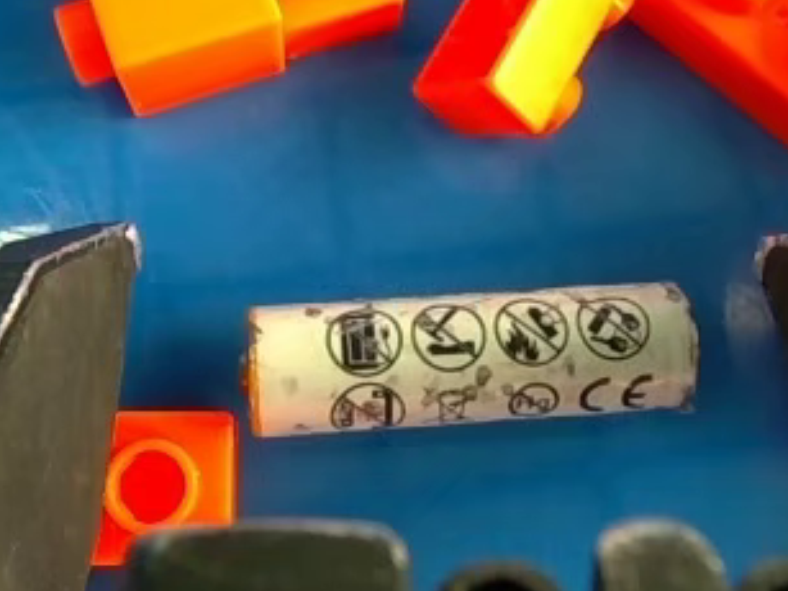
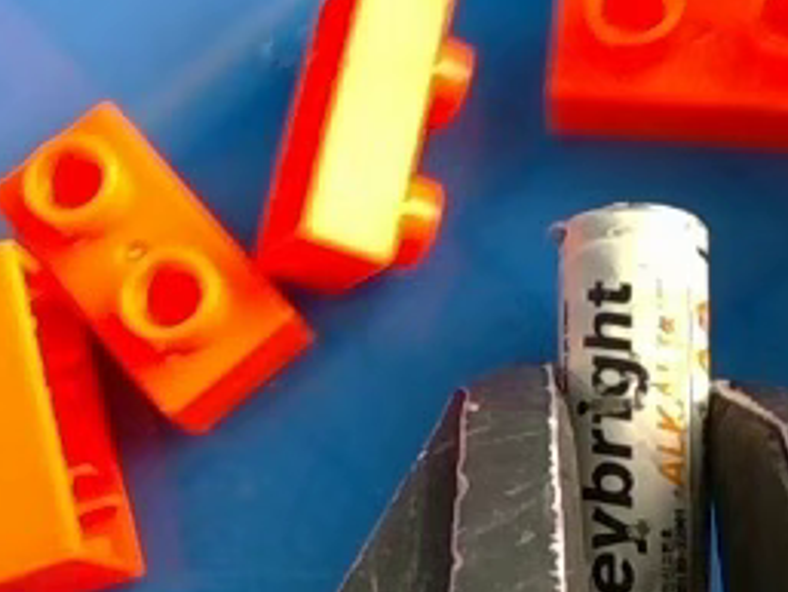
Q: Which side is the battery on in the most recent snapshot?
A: right
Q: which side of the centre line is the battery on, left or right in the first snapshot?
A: right
